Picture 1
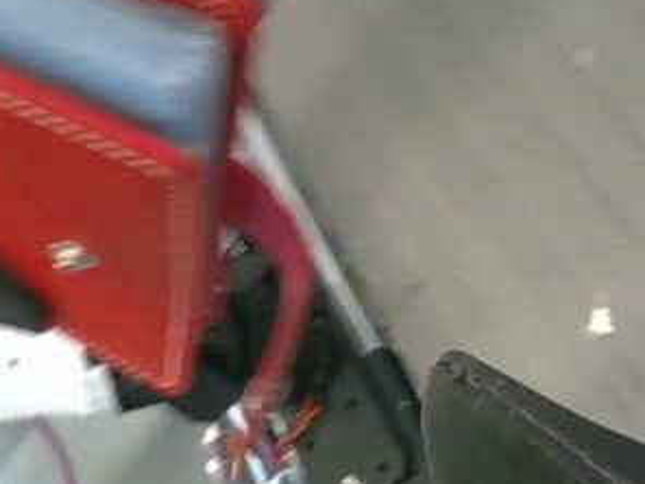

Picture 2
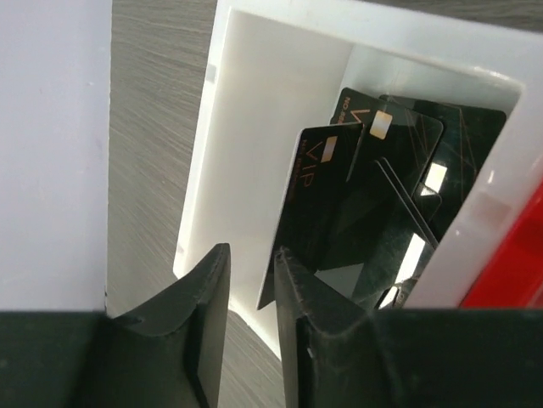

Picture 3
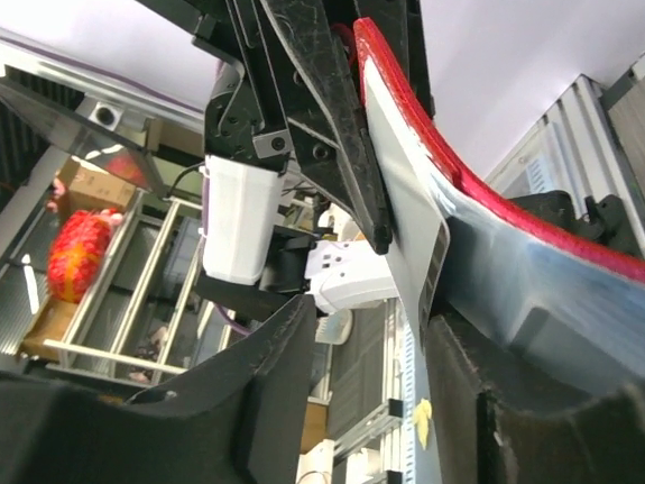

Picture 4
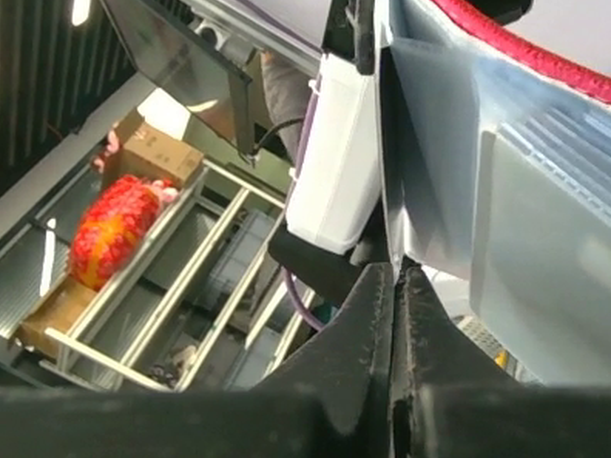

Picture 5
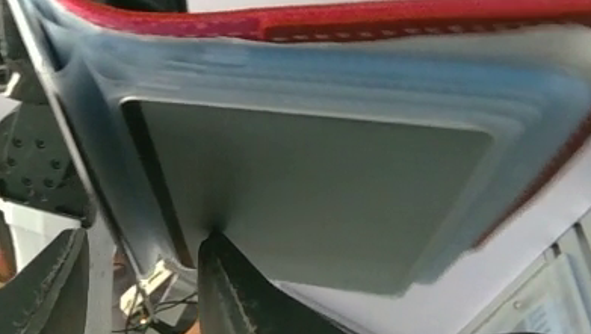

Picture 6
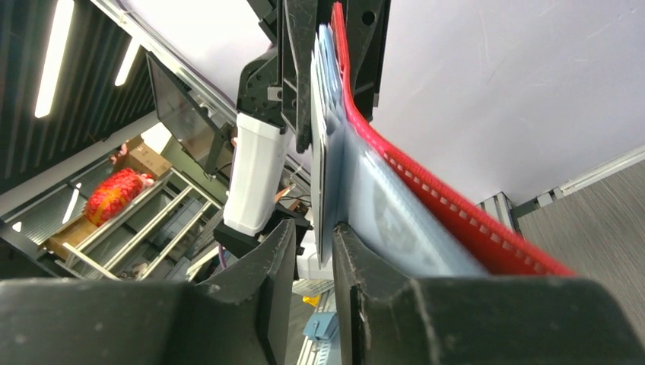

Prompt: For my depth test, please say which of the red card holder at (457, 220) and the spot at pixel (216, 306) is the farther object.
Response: The red card holder at (457, 220) is further.

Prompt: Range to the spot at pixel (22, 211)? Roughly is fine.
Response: Somewhere near 3361 millimetres.

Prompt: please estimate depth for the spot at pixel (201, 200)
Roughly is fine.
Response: About 4275 millimetres.

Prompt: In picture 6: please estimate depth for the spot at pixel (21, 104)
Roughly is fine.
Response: I'd estimate 2603 millimetres.

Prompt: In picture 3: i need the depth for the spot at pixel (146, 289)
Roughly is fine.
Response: Roughly 4027 millimetres from the viewpoint.

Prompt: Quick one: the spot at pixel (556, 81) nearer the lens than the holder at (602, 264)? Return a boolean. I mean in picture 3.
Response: false

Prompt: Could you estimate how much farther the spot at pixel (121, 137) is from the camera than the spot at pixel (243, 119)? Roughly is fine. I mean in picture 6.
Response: It's 3819 millimetres deeper.

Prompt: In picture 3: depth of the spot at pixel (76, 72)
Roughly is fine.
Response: The camera is 693 millimetres from the spot at pixel (76, 72).

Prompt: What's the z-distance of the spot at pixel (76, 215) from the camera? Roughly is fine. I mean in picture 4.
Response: Somewhere near 4567 millimetres.

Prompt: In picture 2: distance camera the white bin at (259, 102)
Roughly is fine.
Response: Maybe 164 millimetres.

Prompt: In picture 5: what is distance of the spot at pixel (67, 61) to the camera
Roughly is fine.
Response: Roughly 97 millimetres.

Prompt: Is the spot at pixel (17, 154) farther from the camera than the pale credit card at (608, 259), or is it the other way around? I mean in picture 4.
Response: Probably the spot at pixel (17, 154).

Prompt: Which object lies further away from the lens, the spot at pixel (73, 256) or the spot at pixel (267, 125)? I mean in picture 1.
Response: The spot at pixel (267, 125) sits farther back.

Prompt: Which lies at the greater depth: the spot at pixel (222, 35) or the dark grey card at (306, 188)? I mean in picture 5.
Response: The dark grey card at (306, 188), it's more distant.

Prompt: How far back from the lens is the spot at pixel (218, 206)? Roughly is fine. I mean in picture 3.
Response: About 420 millimetres.

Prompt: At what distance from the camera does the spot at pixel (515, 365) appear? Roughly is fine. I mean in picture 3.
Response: The spot at pixel (515, 365) sits about 85 millimetres away.

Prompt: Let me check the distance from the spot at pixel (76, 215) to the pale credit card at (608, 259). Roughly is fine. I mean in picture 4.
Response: They're about 4720 millimetres apart.

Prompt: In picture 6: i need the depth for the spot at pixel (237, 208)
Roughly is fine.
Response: About 429 millimetres.

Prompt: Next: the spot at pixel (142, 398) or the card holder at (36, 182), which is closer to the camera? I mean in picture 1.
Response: Going with the card holder at (36, 182).

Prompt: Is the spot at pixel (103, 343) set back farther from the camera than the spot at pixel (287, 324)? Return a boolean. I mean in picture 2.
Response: false

